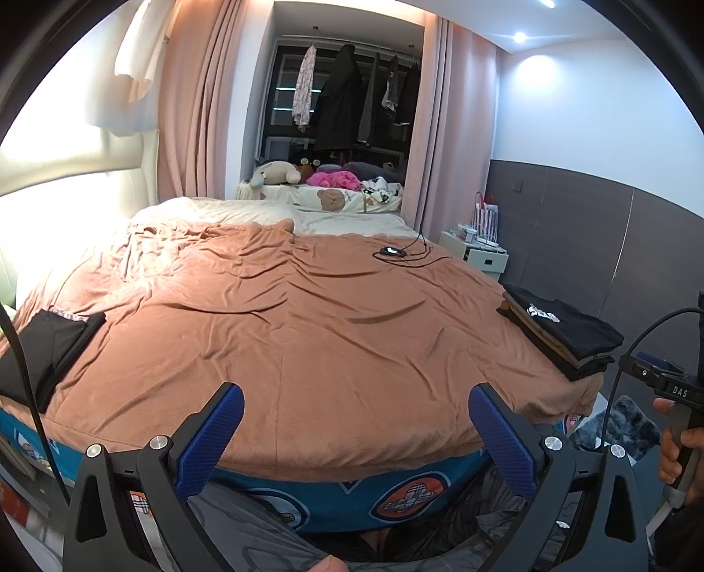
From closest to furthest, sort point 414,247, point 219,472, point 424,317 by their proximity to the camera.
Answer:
point 219,472 < point 424,317 < point 414,247

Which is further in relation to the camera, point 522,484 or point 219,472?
point 219,472

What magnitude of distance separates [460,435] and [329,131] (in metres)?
2.202

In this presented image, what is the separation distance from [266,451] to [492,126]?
2412 mm

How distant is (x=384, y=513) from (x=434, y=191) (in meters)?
1.897

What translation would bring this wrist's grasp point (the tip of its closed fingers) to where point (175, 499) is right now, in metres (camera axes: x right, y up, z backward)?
(-0.045, -0.014, 0.086)

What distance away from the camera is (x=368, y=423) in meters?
0.356

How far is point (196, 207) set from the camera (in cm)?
115.3

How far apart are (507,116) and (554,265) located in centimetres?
131.5

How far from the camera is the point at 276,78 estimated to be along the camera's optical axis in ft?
6.598

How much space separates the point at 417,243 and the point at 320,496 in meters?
1.112

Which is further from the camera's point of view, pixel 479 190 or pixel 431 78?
pixel 479 190

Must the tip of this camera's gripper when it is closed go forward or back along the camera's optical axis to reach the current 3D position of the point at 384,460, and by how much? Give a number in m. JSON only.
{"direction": "forward", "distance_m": 0.215}

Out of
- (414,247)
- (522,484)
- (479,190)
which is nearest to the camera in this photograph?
(522,484)

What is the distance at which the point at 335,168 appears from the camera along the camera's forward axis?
1.973m

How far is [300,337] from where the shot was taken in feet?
1.652

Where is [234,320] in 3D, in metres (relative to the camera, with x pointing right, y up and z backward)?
(-0.251, -0.029, -0.526)

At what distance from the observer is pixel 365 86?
1746 mm

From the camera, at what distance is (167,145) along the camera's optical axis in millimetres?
1329

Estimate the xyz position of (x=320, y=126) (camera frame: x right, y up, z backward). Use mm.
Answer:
(-279, 1441, -1831)

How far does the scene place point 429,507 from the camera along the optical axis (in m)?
0.475

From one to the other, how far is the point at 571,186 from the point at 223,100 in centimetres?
236.7

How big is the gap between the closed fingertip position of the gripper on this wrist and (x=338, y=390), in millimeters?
283

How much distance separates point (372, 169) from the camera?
1934 mm

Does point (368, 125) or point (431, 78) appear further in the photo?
point (368, 125)

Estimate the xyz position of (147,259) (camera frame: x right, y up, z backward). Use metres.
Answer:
(-0.693, 0.157, -0.706)

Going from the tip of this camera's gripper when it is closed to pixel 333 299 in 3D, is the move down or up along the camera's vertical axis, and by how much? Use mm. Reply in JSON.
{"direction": "up", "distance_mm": 52}
